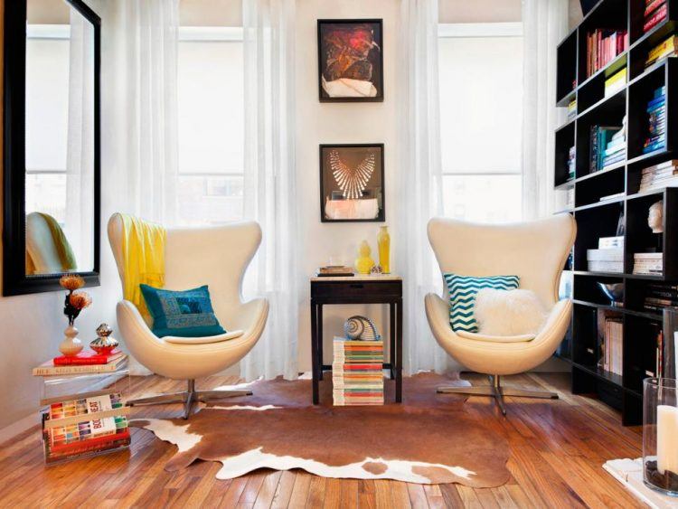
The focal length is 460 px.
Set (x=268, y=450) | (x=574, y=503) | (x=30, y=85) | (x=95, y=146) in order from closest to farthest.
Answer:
(x=574, y=503) < (x=268, y=450) < (x=30, y=85) < (x=95, y=146)

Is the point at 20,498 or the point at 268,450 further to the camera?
the point at 268,450

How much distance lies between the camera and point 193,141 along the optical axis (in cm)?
345

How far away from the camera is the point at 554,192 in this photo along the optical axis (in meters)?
3.27

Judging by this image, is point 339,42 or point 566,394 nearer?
point 566,394

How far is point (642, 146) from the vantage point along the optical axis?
2.32 m

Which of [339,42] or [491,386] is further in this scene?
[339,42]

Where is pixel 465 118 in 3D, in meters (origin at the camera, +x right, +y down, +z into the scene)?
(0.94, -1.01, 3.45)

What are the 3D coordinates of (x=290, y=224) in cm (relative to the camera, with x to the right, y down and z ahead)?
(-34, -21, 328)

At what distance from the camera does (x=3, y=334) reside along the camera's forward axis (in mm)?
2232

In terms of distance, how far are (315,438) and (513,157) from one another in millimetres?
2480

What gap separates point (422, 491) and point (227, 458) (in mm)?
810

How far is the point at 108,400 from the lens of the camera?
2.07 metres

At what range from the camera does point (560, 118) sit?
10.7ft

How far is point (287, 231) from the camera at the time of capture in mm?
3271

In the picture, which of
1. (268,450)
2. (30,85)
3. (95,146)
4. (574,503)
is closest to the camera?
(574,503)

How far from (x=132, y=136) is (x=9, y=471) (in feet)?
7.26

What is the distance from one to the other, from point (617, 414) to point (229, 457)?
200 centimetres

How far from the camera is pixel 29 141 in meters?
2.44

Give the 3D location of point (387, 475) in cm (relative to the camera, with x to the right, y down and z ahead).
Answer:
(19, 85, 179)

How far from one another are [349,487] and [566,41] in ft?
10.1

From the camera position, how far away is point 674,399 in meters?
1.38

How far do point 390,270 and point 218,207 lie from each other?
136 centimetres
